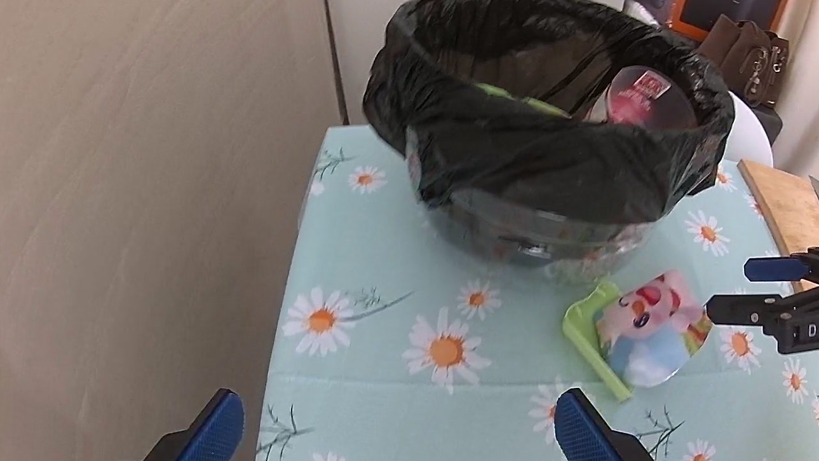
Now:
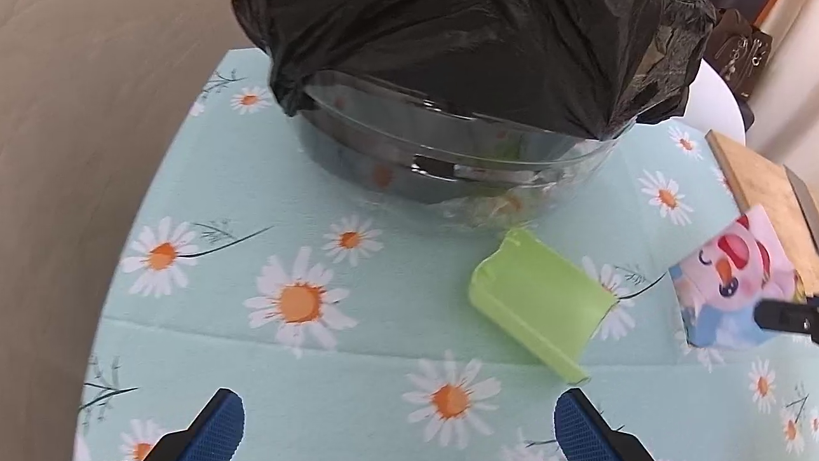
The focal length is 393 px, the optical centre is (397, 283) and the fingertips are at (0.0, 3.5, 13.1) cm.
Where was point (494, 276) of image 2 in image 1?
[583, 317]
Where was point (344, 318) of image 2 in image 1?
[481, 359]
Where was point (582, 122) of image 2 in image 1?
[646, 215]
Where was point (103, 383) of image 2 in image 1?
[281, 427]
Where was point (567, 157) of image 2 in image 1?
[632, 230]
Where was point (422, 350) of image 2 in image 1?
[539, 377]
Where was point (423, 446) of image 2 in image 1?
[545, 448]
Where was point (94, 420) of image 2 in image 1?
[275, 458]
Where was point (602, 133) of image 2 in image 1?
[658, 216]
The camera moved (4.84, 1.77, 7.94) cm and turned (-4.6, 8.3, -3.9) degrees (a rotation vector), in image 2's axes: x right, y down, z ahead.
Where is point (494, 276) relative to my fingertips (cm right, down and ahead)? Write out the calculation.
Match in image 1: (583, 317)
Lens distortion: too large to triangulate
Estimated depth: about 21.8 cm
Right of the camera = (x - centre x) * depth / focal length = (494 - 397) * 21.8 / 393 = 5.4 cm
Down from the camera = (y - centre y) * depth / focal length = (276 - 283) * 21.8 / 393 = -0.4 cm
Offset = (right, down, depth) - fingertips = (5.4, -0.4, 21.8) - (0.0, 3.5, 13.1) = (5.4, -3.9, 8.7) cm
Between the fingers? no
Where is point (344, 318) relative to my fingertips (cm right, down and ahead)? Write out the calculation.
Match in image 1: (481, 359)
Lens distortion: small
Without the rotation = (481, 359) rotated by (4.6, -8.3, 3.9) degrees = (418, 329)
Disparity in x = 418 - 344 = 74 px
Pixels from centre = 418 - 397 = 21 px
Depth = (focal length * move right - pixels from centre * move ahead) / disparity = (393 * 4.84 - 21 * 7.94) / 74 = (1902.12 - 166.74) / 74 = 1735.38 / 74 = 23.5 cm
Right of the camera = (x - centre x) * depth / focal length = (344 - 397) * 23.5 / 393 = -3.2 cm
Down from the camera = (y - centre y) * depth / focal length = (318 - 283) * 23.5 / 393 = 2.1 cm
Offset = (right, down, depth) - fingertips = (-3.2, 2.1, 23.5) - (0.0, 3.5, 13.1) = (-3.2, -1.4, 10.4) cm
Between the fingers? no
